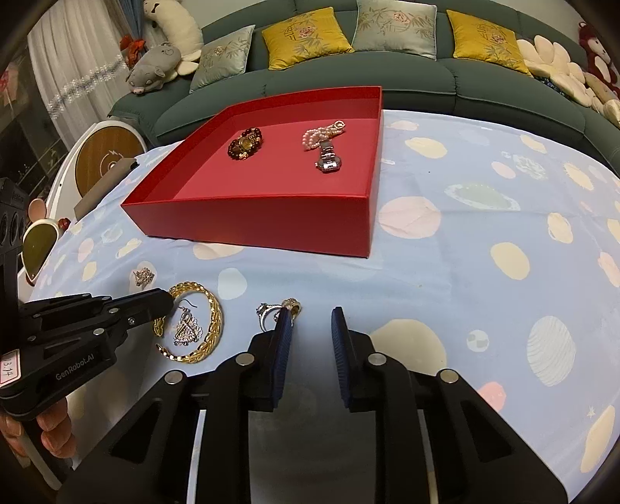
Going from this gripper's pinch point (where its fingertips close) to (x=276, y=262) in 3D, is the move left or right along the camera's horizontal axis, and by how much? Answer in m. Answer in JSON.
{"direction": "left", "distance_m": 0.025}

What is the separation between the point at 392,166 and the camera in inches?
8.18

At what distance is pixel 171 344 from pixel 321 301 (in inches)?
4.34

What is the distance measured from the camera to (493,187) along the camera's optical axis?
0.17 meters

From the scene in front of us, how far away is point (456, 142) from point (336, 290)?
0.759 ft

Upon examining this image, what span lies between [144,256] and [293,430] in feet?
0.71

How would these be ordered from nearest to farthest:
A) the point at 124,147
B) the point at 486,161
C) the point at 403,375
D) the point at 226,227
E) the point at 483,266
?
the point at 403,375 → the point at 483,266 → the point at 226,227 → the point at 486,161 → the point at 124,147

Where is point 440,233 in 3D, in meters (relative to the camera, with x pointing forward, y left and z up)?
(0.150, -0.092, 0.012)

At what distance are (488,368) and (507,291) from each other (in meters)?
0.05

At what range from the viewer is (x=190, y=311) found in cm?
15.3

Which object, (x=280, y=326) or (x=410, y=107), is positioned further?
(x=410, y=107)

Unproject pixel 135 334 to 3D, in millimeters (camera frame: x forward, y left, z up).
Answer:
(148, 144, -68)

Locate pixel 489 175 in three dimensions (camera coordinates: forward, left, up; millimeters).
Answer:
(177, -176, 75)

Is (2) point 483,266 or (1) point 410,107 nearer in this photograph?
(2) point 483,266

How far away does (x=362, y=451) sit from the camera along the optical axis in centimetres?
8.2

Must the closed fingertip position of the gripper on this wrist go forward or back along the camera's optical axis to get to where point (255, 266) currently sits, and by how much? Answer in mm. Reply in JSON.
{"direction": "forward", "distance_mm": 36}

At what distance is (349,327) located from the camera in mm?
126

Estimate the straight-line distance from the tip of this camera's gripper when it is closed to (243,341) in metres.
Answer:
0.04

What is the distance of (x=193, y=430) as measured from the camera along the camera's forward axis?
56mm

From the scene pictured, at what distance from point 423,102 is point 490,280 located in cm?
79.5

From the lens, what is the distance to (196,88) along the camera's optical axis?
42.03 inches

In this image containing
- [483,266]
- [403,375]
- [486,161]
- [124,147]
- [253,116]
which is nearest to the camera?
[403,375]

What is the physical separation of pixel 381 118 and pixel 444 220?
108 millimetres

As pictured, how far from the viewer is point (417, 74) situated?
1.924 ft

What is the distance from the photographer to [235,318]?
5.66 inches

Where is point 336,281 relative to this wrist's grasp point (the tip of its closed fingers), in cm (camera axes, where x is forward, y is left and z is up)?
(1.6, -1.5, 1.8)

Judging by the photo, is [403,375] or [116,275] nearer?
[403,375]
